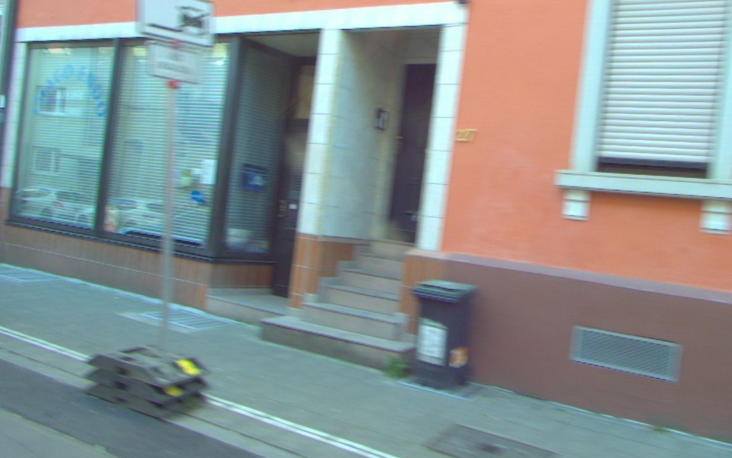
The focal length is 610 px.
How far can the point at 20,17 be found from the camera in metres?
10.7

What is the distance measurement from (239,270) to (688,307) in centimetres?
557

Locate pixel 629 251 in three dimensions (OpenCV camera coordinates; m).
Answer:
(2.30, 0.19, 5.07)

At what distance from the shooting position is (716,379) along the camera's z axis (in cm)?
447

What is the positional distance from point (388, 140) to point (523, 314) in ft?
10.5

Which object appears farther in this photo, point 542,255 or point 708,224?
point 542,255

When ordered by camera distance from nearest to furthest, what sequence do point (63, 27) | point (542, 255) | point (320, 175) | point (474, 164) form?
point (542, 255) → point (474, 164) → point (320, 175) → point (63, 27)

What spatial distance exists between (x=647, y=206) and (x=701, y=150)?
0.64 m

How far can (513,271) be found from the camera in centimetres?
558

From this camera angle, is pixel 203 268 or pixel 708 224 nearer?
pixel 708 224

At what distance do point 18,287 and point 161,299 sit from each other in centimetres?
175

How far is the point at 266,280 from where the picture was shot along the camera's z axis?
854 centimetres

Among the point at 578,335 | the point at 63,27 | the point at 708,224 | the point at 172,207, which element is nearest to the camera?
the point at 708,224

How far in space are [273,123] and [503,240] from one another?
4.08 meters

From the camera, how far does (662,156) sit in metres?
5.05

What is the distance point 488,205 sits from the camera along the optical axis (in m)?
5.86

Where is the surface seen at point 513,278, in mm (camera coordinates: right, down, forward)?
(1372, 448, 5554)

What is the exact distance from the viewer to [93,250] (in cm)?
932

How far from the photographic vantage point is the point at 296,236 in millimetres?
8421

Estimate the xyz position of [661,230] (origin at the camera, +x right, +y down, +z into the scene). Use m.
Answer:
(2.52, 0.01, 4.94)

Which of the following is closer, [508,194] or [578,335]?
[578,335]

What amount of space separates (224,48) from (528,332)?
3354 mm

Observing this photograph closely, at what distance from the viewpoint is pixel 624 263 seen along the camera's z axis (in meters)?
5.08
